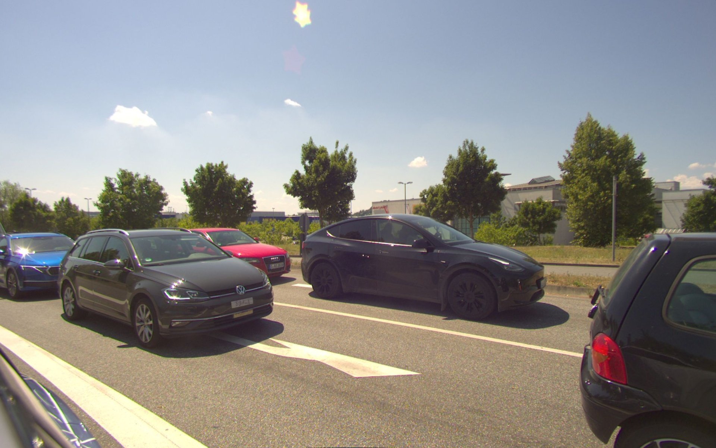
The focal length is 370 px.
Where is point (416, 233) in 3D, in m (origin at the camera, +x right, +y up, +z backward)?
(1.31, -0.21, -7.59)

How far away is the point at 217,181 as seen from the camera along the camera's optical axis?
3748cm

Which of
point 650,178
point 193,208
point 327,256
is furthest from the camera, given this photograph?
point 193,208

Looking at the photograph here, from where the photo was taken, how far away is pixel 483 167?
28.8 metres

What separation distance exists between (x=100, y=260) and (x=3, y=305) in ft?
13.6

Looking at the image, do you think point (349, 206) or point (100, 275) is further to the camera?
point (349, 206)

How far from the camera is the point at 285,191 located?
28.2 metres

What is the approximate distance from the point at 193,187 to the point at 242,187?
496 cm

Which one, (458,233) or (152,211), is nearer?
(458,233)

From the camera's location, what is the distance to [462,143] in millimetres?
28859

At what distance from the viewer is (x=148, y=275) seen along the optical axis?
15.5 feet

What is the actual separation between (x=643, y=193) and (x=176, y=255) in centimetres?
2597

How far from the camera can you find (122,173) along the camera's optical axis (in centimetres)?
4192

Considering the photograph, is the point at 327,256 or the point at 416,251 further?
the point at 327,256

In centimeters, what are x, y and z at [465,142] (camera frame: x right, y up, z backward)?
(882, 605, -2904)

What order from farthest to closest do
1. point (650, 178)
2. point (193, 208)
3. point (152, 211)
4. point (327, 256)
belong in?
point (152, 211) → point (193, 208) → point (650, 178) → point (327, 256)

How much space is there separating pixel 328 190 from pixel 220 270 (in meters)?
23.4

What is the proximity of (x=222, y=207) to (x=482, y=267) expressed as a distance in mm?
35598

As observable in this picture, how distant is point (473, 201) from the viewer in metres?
29.2

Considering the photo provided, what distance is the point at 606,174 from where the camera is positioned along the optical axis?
892 inches

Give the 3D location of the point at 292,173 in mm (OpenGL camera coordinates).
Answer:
(-4655, 3729, -28820)

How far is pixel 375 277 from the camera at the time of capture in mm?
6633

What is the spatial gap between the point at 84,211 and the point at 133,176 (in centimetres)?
2358
